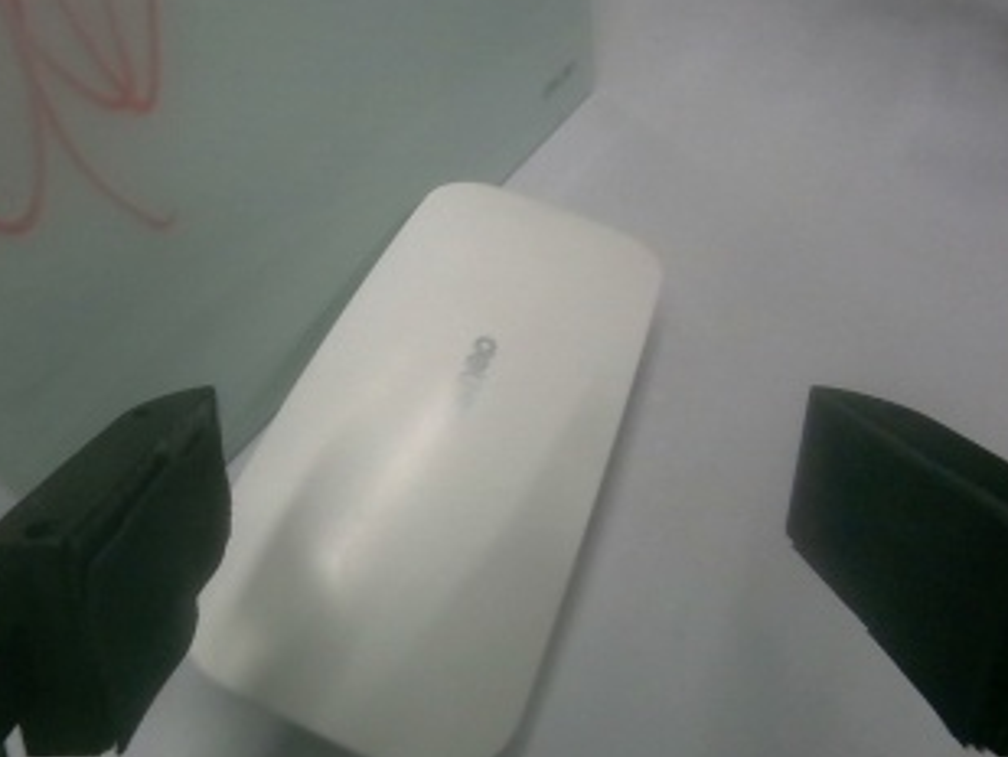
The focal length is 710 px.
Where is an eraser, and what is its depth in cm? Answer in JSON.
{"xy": [448, 478], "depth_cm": 13.9}
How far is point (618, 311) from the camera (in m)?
0.164
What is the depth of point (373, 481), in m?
0.137
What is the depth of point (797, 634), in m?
0.151
